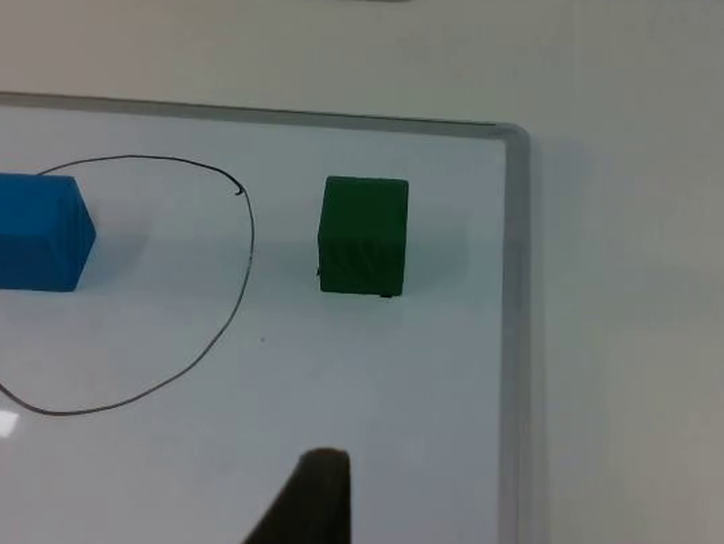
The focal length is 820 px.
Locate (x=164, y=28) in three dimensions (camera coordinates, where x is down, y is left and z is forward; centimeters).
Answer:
(-20.2, 16.3, 69.4)

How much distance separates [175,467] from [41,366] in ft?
0.342

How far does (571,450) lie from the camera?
416mm

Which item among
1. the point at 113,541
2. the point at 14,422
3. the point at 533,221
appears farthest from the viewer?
the point at 533,221

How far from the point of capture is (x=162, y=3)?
723mm

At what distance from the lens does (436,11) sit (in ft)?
2.319

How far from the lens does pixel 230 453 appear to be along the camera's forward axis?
0.418m

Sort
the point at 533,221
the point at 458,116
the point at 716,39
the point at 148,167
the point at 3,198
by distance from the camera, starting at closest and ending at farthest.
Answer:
the point at 3,198 < the point at 533,221 < the point at 148,167 < the point at 458,116 < the point at 716,39

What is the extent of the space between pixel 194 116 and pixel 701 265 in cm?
36.5

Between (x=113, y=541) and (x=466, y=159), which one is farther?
(x=466, y=159)

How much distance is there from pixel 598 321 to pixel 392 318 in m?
0.120

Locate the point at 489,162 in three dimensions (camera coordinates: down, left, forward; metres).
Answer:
(-0.076, -0.088, 0.568)

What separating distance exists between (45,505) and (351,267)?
19.7 centimetres

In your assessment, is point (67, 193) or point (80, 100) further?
point (80, 100)

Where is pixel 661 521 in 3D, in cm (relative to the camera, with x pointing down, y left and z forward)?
(12.0, -14.3, 39.0)

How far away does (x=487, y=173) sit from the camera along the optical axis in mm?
560

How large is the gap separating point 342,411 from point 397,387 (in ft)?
0.109

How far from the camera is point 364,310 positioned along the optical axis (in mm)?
479

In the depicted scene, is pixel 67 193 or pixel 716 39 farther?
pixel 716 39

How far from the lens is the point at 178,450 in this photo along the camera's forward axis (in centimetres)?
42.0

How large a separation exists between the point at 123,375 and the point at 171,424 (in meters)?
0.045

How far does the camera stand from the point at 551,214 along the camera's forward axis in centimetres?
53.4

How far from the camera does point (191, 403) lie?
439mm
